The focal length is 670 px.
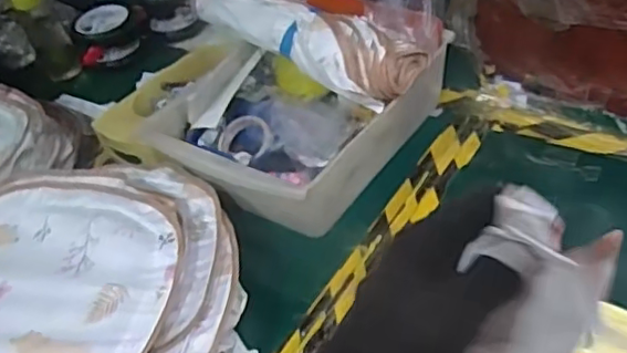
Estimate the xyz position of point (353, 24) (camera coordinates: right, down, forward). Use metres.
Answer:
(0.060, -0.227, 1.009)

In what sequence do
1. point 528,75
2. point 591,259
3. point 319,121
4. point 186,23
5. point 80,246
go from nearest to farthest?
1. point 591,259
2. point 80,246
3. point 319,121
4. point 528,75
5. point 186,23

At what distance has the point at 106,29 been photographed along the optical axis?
55.86 inches

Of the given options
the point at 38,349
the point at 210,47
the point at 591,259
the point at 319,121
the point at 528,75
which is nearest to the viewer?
the point at 591,259

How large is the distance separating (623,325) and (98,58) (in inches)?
44.39

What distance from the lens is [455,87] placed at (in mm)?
1160

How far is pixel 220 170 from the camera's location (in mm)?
1001

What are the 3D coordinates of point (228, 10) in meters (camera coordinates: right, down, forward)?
(-0.136, -0.267, 1.096)

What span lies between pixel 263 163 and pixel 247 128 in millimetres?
70

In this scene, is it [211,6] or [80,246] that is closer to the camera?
[80,246]

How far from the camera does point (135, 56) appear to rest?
1.495 metres

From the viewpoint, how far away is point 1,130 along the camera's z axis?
105.5cm

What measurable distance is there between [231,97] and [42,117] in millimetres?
305

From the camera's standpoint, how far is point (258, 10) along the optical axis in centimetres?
108.3

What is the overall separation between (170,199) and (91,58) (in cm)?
59.7

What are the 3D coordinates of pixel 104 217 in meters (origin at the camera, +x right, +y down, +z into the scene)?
(-0.280, 0.055, 0.926)

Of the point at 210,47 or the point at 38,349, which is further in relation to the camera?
the point at 210,47

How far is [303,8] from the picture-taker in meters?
1.059

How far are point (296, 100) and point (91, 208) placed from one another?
350 mm

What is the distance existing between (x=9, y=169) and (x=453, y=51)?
2.380 ft

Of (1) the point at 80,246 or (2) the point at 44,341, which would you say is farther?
(1) the point at 80,246

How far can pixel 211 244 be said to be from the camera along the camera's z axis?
0.915 m

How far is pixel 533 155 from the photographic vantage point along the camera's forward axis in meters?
1.034
